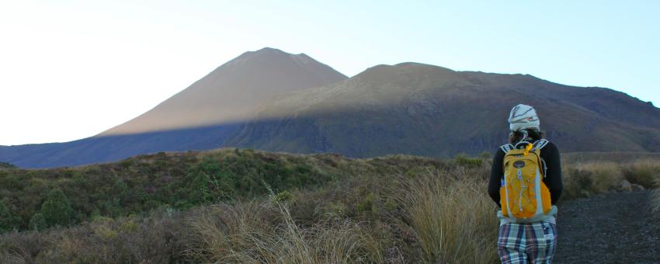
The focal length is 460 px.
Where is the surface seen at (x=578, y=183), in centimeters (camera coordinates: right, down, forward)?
(726, 151, 1345)

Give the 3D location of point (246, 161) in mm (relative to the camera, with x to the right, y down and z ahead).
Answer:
(-4166, 1492, 23000)

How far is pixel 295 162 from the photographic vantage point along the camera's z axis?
81.3 feet

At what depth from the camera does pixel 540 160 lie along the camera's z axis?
3.16 meters

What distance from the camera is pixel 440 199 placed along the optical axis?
576cm

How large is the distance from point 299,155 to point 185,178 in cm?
853

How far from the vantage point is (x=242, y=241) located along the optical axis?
4824 millimetres

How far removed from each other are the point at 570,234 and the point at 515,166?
18.7 feet

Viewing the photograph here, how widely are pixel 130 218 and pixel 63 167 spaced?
1360 centimetres

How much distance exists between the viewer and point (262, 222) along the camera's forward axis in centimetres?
569

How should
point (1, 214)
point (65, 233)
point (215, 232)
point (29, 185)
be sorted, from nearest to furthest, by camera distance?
point (215, 232), point (65, 233), point (1, 214), point (29, 185)

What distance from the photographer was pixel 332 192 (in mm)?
8188

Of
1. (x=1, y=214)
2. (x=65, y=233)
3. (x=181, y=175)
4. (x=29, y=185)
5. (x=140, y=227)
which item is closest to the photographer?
(x=140, y=227)

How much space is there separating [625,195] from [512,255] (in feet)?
37.2

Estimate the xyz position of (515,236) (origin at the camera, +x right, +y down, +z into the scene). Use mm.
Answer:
(1313, 740, 3268)

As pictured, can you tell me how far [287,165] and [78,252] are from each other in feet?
59.7

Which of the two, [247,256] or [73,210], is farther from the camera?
[73,210]

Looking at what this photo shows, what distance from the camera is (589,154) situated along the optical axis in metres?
37.9

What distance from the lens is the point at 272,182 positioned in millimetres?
21672

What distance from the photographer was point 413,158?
99.5ft

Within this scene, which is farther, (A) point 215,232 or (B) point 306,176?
(B) point 306,176

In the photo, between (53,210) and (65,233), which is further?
(53,210)

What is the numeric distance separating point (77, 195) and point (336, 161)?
13.9 meters
